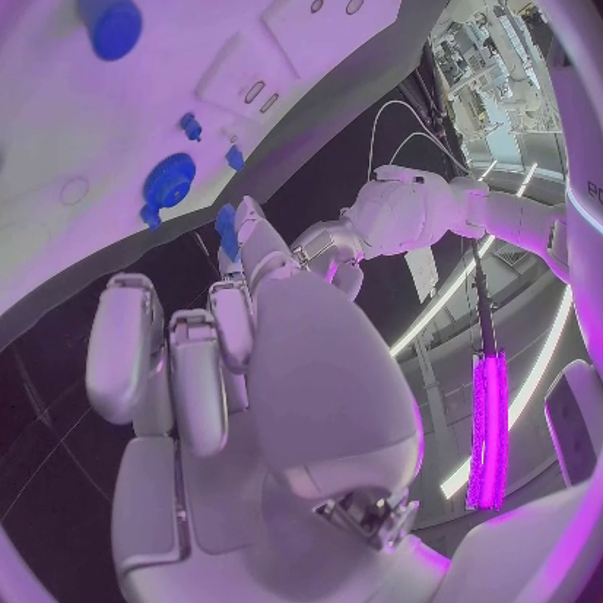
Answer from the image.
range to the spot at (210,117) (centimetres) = 13.7
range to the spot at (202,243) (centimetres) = 91.9
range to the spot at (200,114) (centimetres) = 12.4
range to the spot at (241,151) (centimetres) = 24.2
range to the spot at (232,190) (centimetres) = 36.0
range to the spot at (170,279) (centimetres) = 72.8
